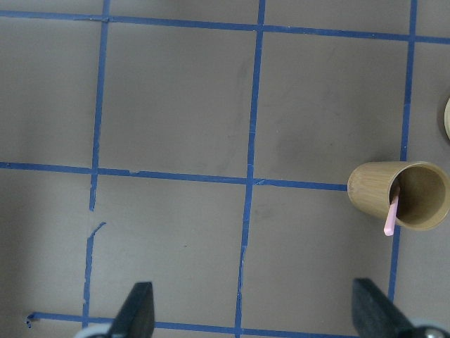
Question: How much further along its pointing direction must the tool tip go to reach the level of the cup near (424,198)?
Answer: 27.2cm

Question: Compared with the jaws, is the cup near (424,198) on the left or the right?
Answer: right

